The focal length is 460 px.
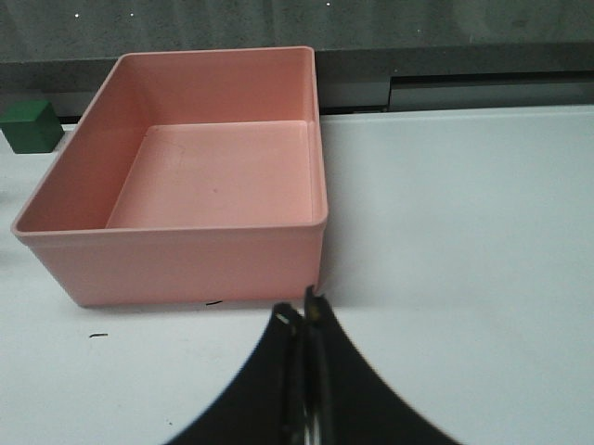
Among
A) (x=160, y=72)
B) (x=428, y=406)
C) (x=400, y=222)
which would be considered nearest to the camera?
(x=428, y=406)

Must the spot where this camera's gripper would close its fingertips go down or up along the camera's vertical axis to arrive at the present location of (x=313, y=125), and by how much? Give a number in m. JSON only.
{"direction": "up", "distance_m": 0.117}

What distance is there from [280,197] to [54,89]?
35.1cm

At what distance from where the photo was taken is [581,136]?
1.906 feet

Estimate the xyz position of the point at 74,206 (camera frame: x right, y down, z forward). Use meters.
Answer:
(-0.202, -0.005, 0.424)

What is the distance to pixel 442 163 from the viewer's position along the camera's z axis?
21.65 inches

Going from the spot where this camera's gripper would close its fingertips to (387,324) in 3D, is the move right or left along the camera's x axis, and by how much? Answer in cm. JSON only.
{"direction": "right", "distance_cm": 7.6}

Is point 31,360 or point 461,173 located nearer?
point 31,360

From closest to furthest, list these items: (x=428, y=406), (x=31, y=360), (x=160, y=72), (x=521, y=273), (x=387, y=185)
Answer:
(x=428, y=406) < (x=31, y=360) < (x=521, y=273) < (x=387, y=185) < (x=160, y=72)

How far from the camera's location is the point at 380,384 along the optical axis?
0.077m

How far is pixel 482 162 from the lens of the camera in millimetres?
549

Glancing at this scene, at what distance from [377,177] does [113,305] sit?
312 mm

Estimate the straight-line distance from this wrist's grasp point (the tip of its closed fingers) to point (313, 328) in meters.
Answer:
0.022

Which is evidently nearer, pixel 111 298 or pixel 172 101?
pixel 111 298

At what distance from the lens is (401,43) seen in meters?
0.587

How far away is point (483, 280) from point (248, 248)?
220mm

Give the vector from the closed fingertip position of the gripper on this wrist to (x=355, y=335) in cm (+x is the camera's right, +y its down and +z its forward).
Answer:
(4.9, 7.1, 26.5)

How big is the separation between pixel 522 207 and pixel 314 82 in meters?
0.258

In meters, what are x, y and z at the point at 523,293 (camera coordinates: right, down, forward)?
(0.203, 0.072, 0.407)

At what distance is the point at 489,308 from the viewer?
1.301 ft

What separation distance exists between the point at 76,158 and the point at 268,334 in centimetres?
40.1

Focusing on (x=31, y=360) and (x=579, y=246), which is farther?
(x=579, y=246)

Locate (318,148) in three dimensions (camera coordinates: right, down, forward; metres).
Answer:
(0.022, -0.055, 0.398)

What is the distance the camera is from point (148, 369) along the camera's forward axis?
0.365m

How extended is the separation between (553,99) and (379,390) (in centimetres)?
68.2

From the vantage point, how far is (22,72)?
595mm

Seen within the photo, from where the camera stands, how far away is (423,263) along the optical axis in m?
0.436
